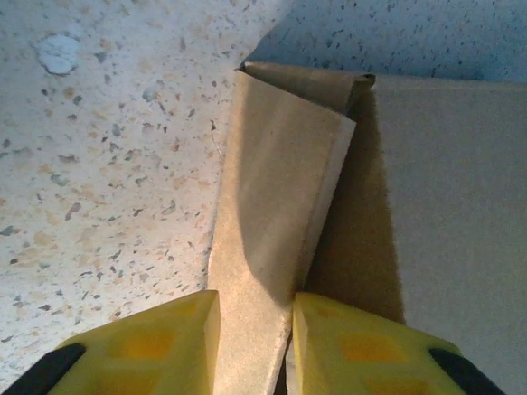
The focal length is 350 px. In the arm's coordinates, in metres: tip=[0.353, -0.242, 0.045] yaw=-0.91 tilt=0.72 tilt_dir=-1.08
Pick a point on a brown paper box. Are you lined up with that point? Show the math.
Brown paper box: at (467, 201)
Going straight down, the gripper lands at: (255, 310)
Gap right in the picture ≈ 0.055 m
Gap up in the picture ≈ 0.023 m
Picture right, in the arm's axes = (cos(yaw), sin(yaw)) = (cos(-0.91), sin(-0.91)) = (0.614, -0.790)
Picture up, in the arm's axes = (-sin(yaw), cos(yaw)) = (0.790, 0.614)
Move = gap right × picture right + gap up × picture up = 0.055 × (0.614, -0.790) + 0.023 × (0.790, 0.614) = (0.052, -0.029) m
New position = tip + move = (0.353, -0.242) + (0.052, -0.029) = (0.405, -0.271) m
Distance to move = √(0.052² + (-0.029)²) = 0.060 m
Lined up (within 0.02 m)? 0.060 ≥ 0.02, so no
